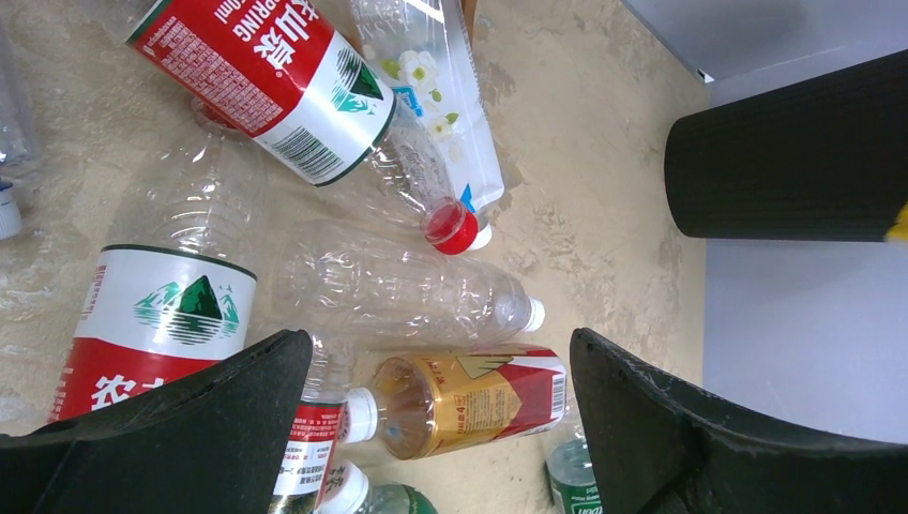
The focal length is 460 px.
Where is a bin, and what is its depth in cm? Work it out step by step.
Pixel: (793, 161)
Edge pixels: (785, 87), (785, 239)
Span in the image = 239 - 87 = 152 px
Physical span ≈ 18.7 cm
Depth = focal length × physical span / span in the image = 460 × 18.7 / 152 = 56.6 cm
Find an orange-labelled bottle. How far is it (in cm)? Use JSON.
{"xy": [472, 399], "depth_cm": 29.3}
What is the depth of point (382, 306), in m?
0.259
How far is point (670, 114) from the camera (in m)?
0.664
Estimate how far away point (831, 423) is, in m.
0.645
